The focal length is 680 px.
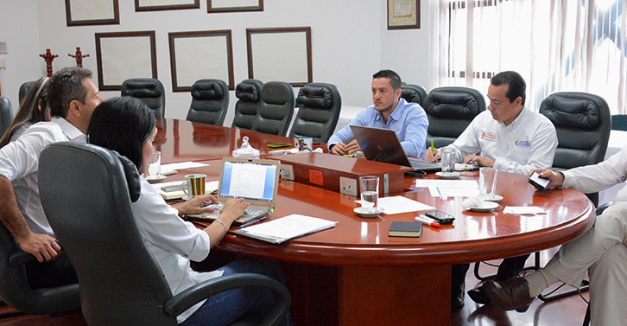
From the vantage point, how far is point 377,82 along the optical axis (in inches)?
155

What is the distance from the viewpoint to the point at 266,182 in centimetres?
233

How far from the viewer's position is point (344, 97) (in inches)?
322

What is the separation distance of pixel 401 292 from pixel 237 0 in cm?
618

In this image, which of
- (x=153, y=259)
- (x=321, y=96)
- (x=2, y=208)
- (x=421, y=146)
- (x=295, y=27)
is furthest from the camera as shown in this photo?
(x=295, y=27)

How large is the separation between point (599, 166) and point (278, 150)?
1.76 m

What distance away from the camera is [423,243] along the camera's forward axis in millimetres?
1901

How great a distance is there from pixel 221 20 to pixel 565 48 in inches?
162

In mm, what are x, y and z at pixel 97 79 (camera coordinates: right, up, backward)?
(-2634, 1018, -8350)

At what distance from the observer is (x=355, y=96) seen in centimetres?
809

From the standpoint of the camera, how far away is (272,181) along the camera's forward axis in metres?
2.32

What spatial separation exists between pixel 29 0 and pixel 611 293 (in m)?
7.78

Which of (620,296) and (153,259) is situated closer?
(153,259)

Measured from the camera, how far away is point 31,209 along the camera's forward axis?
8.19ft

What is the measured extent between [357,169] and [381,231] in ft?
2.03

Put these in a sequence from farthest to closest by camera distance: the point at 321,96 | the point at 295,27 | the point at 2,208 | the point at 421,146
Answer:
the point at 295,27 > the point at 321,96 > the point at 421,146 > the point at 2,208

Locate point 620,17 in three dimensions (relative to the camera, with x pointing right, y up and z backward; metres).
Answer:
(2.34, 1.10, -5.11)

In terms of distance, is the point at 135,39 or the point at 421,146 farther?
the point at 135,39

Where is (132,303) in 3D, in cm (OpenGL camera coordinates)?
(-47, -36, -175)

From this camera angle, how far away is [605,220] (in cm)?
237

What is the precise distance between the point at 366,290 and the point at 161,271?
0.87 meters

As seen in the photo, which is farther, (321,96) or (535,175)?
(321,96)

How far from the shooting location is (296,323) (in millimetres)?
2615
